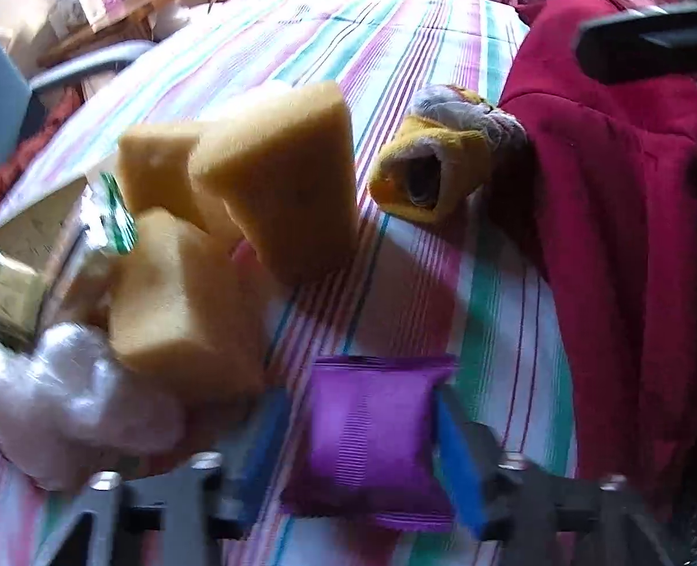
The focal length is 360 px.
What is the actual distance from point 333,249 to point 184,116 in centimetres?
20.1

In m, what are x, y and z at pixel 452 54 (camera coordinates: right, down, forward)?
(0.094, -0.214, 0.271)

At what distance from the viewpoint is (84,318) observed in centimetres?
11.4

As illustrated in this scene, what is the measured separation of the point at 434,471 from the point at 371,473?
21 millimetres

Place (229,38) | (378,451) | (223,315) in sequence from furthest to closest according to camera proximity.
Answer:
(229,38)
(223,315)
(378,451)

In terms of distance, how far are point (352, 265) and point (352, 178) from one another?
0.042 m

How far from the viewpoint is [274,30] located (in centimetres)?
33.2

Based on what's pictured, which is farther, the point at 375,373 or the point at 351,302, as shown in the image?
the point at 351,302

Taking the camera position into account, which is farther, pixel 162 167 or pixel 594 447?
pixel 162 167

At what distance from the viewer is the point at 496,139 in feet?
0.465

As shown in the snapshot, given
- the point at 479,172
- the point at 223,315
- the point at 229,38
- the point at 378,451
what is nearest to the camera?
the point at 378,451

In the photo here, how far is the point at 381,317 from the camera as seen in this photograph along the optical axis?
149 mm

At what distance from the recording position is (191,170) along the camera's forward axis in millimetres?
113

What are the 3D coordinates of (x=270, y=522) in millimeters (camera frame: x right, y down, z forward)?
(-30, 89, 109)

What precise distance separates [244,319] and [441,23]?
0.387m

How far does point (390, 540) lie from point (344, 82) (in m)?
0.291

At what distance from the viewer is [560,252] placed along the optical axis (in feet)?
0.444

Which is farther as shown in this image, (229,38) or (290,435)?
(229,38)

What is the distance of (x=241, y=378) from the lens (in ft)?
0.418

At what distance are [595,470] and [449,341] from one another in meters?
0.085

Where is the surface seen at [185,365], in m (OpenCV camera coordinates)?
(-0.056, 0.028, 0.111)

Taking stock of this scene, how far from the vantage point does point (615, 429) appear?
0.102m

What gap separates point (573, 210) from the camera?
13.1 cm
